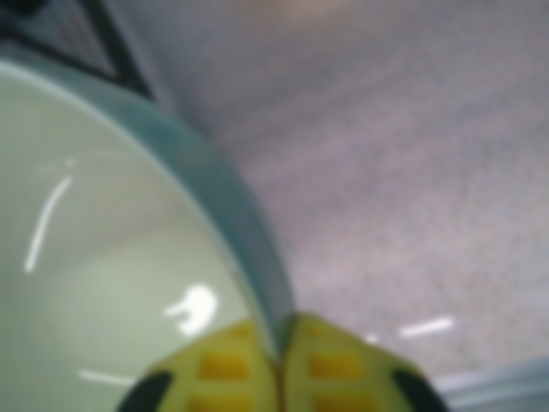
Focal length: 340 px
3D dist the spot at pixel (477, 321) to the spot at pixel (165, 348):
275 mm
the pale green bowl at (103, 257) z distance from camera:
136 mm
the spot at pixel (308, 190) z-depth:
324 mm
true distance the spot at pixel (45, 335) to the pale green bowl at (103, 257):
46 mm
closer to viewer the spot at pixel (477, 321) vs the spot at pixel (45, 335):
The spot at pixel (45, 335)
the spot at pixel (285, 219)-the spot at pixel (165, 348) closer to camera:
The spot at pixel (165, 348)
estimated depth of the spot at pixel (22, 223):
133 mm
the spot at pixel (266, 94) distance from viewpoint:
329 mm
